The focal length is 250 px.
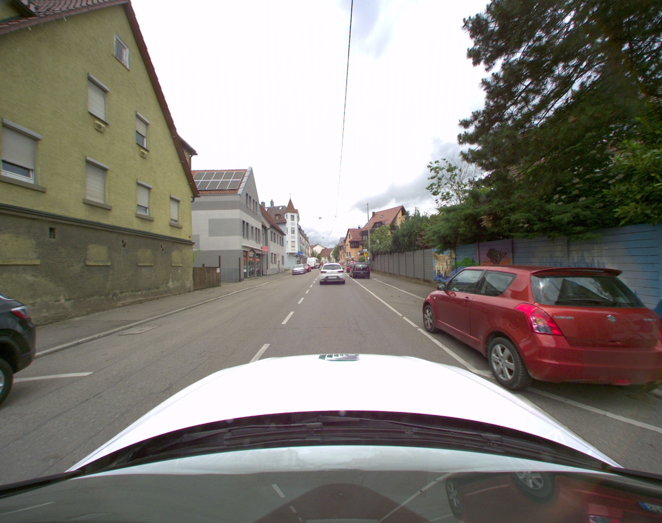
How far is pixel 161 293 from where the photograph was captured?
1179cm

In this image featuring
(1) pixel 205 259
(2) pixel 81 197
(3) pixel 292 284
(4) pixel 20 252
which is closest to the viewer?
(4) pixel 20 252

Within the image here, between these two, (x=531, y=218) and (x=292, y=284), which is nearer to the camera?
(x=531, y=218)

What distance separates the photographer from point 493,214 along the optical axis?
6.85m

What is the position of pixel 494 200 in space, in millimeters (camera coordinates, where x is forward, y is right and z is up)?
(6616, 4252, 1565)

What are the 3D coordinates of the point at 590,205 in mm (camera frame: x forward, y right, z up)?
(5369, 5517, 1174)

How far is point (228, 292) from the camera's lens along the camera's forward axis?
565 inches

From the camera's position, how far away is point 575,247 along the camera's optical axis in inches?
238

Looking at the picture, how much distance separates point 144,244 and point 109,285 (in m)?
2.46

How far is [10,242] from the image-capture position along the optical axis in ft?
20.6

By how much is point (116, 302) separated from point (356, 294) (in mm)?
9538

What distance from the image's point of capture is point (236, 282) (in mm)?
22348

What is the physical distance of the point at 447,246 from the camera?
10.4 metres

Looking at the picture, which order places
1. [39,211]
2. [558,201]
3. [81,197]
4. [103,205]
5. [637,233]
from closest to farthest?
[637,233]
[558,201]
[39,211]
[81,197]
[103,205]

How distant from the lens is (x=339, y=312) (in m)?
7.53

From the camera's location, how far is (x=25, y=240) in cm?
658

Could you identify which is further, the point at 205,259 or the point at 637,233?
the point at 205,259

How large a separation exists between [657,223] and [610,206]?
0.73 metres

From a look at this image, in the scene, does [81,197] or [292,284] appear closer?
[81,197]

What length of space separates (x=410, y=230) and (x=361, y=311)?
10.8 meters

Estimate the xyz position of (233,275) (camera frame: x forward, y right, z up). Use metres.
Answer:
(22.80, -9.40, -1.42)

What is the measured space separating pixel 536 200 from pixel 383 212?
215ft

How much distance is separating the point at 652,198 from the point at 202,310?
11.5 metres
